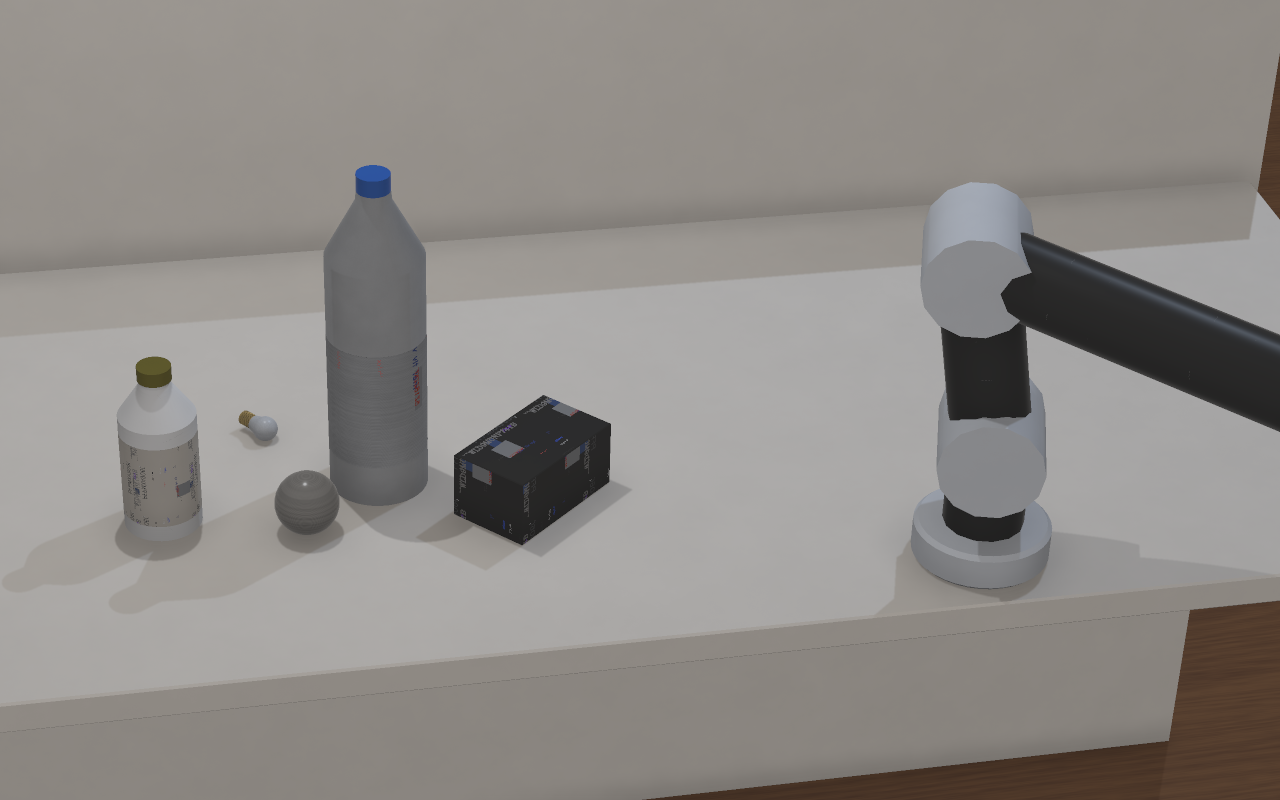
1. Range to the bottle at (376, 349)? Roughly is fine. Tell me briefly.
Approximately 2.5 m.
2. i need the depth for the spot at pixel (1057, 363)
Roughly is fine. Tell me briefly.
It's about 2.9 m away.
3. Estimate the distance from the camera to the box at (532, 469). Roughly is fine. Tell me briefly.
Its depth is about 2.6 m.
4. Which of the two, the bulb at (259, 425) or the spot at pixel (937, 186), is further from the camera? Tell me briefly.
That would be the spot at pixel (937, 186).
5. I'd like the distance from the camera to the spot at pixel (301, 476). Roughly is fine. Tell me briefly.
It's about 2.6 m away.
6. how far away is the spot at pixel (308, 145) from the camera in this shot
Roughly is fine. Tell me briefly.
Looks like 2.9 m.
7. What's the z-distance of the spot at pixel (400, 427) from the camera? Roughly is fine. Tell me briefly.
Depth: 2.6 m.
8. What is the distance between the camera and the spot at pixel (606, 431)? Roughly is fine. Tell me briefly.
The depth is 2.6 m.
